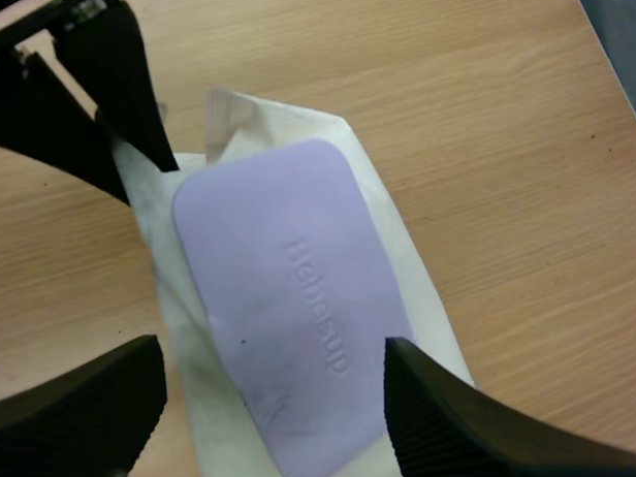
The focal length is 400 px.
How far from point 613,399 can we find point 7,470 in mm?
303

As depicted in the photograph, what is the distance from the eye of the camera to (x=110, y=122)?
126 mm

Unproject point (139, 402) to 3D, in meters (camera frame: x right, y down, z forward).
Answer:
(-0.046, 0.042, 0.102)

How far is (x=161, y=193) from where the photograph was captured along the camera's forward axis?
131 mm

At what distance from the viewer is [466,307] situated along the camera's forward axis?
24.2 cm

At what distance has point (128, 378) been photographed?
96 mm

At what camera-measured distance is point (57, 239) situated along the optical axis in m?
0.215

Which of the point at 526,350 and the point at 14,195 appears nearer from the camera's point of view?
the point at 14,195

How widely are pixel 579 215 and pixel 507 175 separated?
57 millimetres

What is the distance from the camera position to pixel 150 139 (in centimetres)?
13.5

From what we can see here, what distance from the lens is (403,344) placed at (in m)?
0.106

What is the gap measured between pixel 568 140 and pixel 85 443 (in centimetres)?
32.0

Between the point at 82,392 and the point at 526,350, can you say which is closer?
the point at 82,392

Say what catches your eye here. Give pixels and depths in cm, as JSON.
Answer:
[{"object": "wooden table", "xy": [482, 117], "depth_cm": 27.3}]

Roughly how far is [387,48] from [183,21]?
0.135 m

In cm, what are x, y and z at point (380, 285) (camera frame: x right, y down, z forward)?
(2.5, 1.9, 16.2)

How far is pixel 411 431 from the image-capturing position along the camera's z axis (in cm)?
8.8

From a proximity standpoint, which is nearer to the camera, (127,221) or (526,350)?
(127,221)
